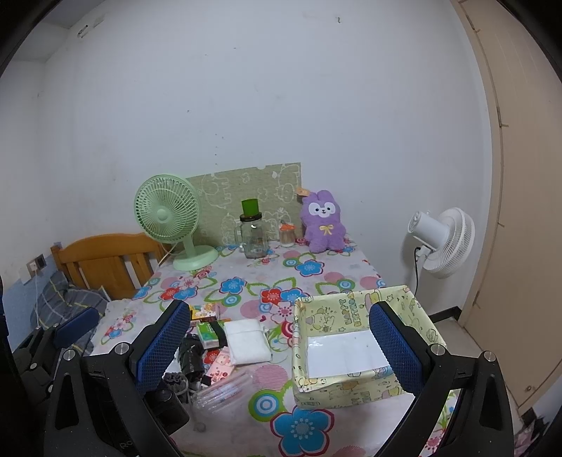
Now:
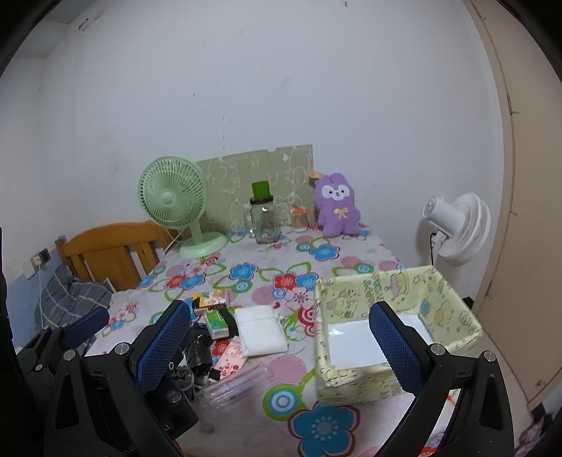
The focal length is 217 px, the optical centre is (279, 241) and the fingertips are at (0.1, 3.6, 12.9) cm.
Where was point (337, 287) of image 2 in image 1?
[315, 304]
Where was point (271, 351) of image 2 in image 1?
[256, 360]
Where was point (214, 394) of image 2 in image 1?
[205, 397]
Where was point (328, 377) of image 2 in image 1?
[300, 384]
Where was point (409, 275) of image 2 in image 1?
[383, 294]
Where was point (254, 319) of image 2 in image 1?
[241, 331]
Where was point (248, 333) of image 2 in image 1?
[236, 343]
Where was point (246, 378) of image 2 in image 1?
[234, 383]
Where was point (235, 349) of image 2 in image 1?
[224, 358]
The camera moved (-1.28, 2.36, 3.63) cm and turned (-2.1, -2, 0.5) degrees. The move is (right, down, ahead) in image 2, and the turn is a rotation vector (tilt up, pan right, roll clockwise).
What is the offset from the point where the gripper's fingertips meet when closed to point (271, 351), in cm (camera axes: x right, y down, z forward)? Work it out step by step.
Same point in image 1: (256, 360)
Lens distortion: too large to triangulate
Estimated depth ≈ 29.3 cm
Right of the camera ≈ -1.2 cm
Down from the camera ≈ 16.4 cm
From the fingertips = (right, down, depth) − fingertips = (-1.2, 16.4, 29.3) − (0.1, 3.6, 12.9) = (-1.3, 12.8, 16.4) cm
Between the fingers? no
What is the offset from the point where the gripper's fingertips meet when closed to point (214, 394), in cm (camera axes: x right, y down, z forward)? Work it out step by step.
Same point in image 1: (205, 397)
Lens distortion: too large to triangulate
Estimated depth ≈ 22.0 cm
Right of the camera ≈ -8.4 cm
Down from the camera ≈ 19.9 cm
From the fingertips = (right, down, depth) − fingertips = (-8.4, 19.9, 22.0) − (0.1, 3.6, 12.9) = (-8.5, 16.3, 9.1) cm
Between the fingers? no
